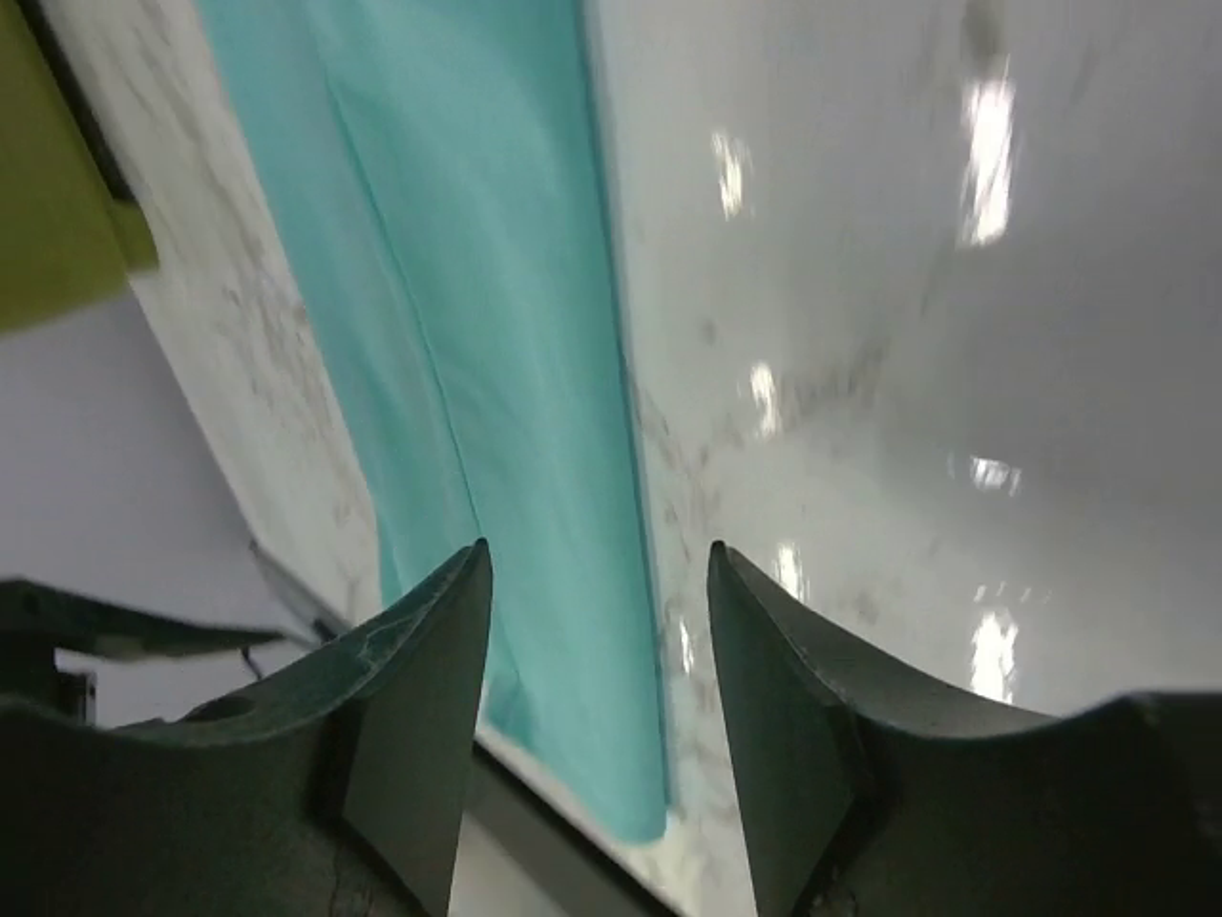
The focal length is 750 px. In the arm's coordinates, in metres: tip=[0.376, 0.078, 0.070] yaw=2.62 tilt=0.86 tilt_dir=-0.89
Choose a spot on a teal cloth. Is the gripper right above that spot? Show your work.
Teal cloth: pixel (422, 142)
Where the gripper would land: (778, 450)
Offset right in the picture ≈ -0.132 m
Offset up in the picture ≈ 0.055 m
Picture right, in the arm's axes = (cos(yaw), sin(yaw)) = (cos(2.62), sin(2.62)) = (-0.867, 0.498)
Picture up, in the arm's axes = (-sin(yaw), cos(yaw)) = (-0.498, -0.867)
Move = offset right * picture right + offset up * picture up = -0.132 * (-0.867, 0.498) + 0.055 * (-0.498, -0.867) = (0.087, -0.113) m
Goal = tip + move = (0.376, 0.078) + (0.087, -0.113) = (0.463, -0.035) m
Length of the move = sqrt(0.087^2 + (-0.113)^2) = 0.143 m
Lined up (within 0.02 m)? 0.143 >= 0.02, so no
